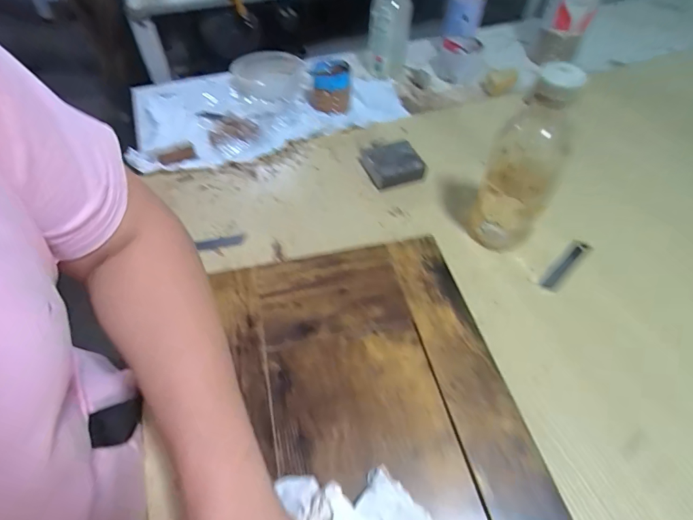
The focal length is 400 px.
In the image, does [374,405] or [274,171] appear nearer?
[374,405]

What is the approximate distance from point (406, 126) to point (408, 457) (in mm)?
502

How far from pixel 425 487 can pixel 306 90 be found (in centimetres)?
65.2

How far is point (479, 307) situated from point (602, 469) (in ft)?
0.594

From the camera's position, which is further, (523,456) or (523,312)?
(523,312)

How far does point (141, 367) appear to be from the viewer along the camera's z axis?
266mm

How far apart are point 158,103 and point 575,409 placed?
760 mm

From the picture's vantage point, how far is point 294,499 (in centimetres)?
29.6

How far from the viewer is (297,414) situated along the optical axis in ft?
1.186

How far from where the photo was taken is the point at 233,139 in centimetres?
63.7

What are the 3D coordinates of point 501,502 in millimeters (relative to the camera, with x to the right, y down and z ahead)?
(121, 189, 313)

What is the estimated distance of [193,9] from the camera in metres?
1.083

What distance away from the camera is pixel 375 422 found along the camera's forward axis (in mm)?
357

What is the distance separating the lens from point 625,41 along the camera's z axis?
1.019m

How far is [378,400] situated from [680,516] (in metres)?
0.255

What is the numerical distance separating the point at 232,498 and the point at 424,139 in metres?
0.561

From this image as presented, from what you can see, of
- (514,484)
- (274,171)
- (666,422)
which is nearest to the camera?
(514,484)

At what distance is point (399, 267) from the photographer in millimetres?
458

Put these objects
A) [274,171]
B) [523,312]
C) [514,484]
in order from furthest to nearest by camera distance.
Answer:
[274,171], [523,312], [514,484]

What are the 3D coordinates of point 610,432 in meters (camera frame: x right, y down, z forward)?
(0.236, 0.154, 0.359)

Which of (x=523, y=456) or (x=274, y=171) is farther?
(x=274, y=171)

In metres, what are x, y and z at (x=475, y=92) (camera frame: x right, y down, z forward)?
(0.245, -0.318, 0.763)

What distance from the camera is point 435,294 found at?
1.427 feet
